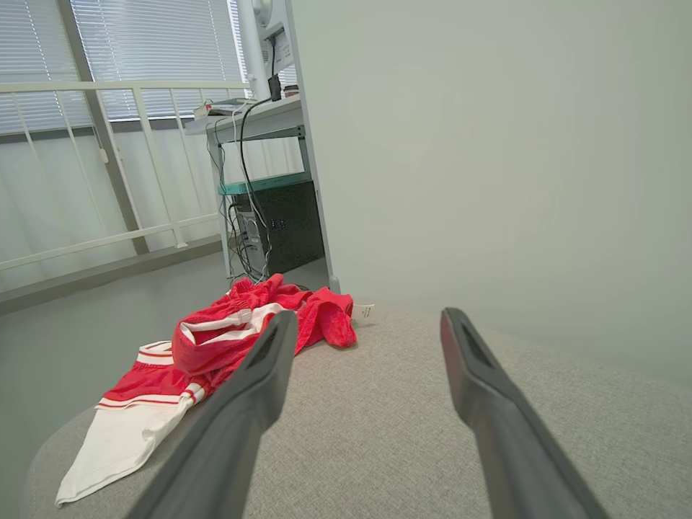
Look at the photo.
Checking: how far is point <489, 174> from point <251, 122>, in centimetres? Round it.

93 centimetres

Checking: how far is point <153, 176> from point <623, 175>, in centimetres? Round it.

269 centimetres

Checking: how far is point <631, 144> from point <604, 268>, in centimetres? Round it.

19 centimetres

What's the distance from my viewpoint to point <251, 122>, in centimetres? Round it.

130 centimetres

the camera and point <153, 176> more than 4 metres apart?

No

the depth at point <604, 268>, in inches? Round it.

22 inches

